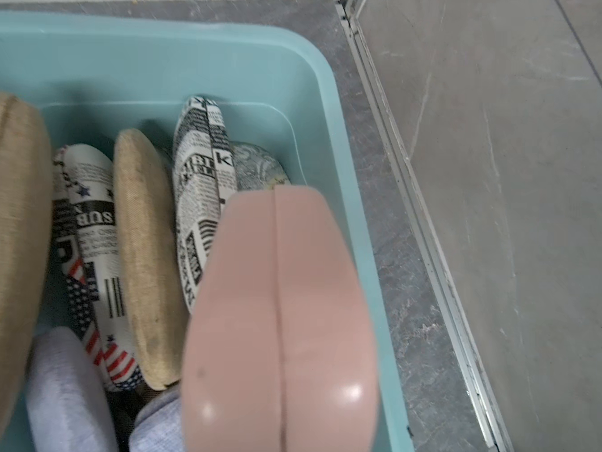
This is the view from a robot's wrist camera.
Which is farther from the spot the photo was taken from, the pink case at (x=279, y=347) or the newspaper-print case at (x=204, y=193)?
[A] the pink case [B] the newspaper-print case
[B]
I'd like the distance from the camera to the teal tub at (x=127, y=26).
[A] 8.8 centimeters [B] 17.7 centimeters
[B]
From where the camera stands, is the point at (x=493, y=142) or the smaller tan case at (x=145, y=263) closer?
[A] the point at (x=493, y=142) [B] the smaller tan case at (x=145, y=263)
[B]
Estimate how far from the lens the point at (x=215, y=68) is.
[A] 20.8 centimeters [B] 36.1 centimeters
[A]
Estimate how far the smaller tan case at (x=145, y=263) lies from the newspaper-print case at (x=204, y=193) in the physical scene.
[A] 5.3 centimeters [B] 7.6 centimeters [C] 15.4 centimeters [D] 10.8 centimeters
[A]
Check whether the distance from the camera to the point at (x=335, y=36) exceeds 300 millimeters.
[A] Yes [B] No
[A]
